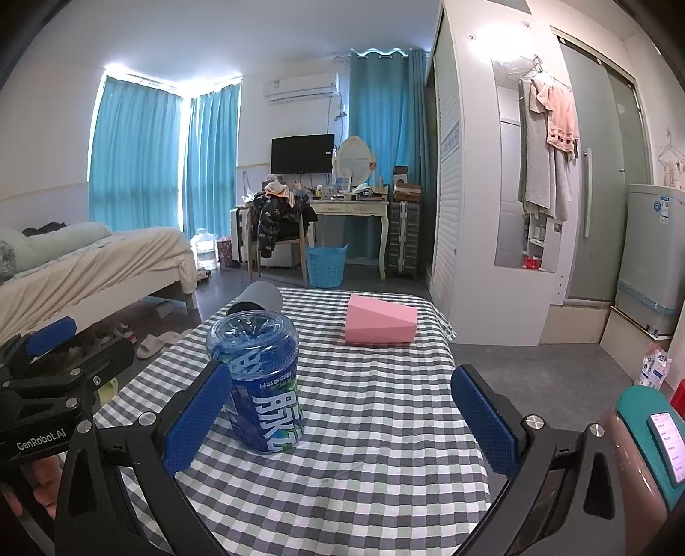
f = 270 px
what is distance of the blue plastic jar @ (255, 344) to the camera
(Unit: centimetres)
Approximately 16.7 centimetres
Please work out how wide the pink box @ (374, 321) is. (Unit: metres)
Approximately 0.059 metres
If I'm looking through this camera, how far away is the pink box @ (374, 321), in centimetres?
Approximately 35.1 centimetres
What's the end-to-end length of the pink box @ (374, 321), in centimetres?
Approximately 9.6 centimetres
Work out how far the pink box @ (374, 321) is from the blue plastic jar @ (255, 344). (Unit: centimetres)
Approximately 21.0 centimetres
